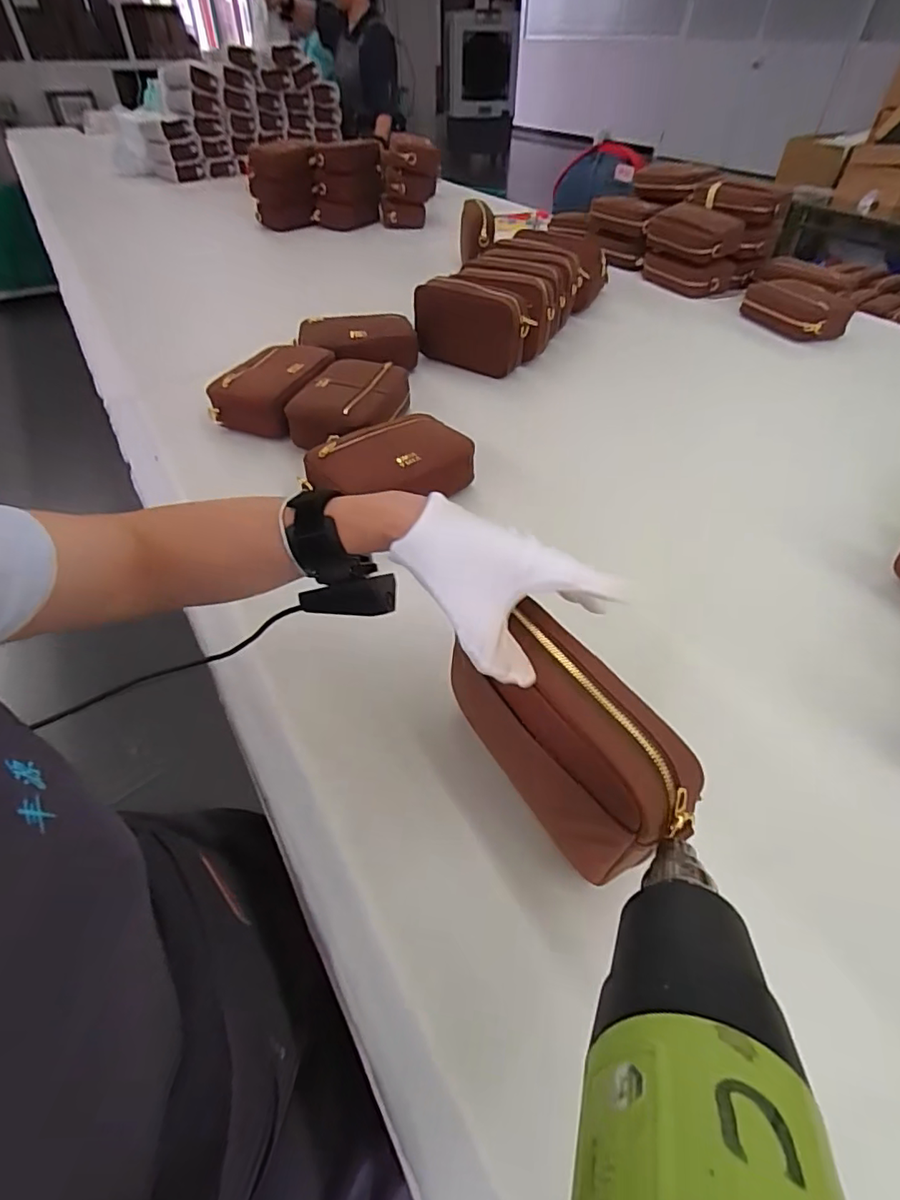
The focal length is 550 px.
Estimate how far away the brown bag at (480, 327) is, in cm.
93.1
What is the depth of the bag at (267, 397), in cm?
81.7
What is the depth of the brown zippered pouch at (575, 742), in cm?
36.5
